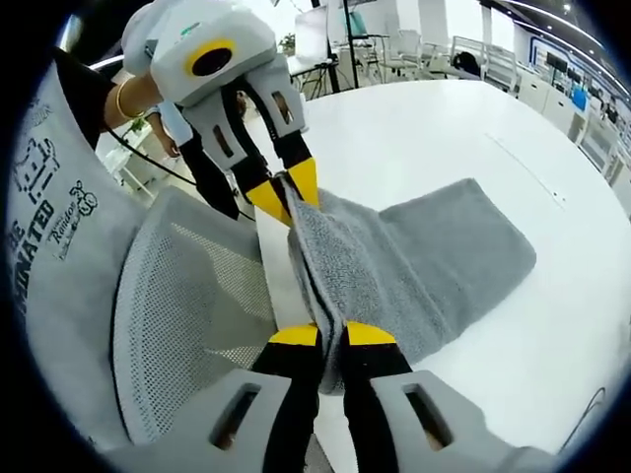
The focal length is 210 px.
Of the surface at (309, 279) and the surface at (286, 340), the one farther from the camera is the surface at (309, 279).
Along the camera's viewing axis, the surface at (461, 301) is 19 centimetres out.
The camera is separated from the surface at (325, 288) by 12 centimetres.
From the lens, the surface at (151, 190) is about 219 centimetres away.
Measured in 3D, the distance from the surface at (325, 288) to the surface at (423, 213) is 21 centimetres.
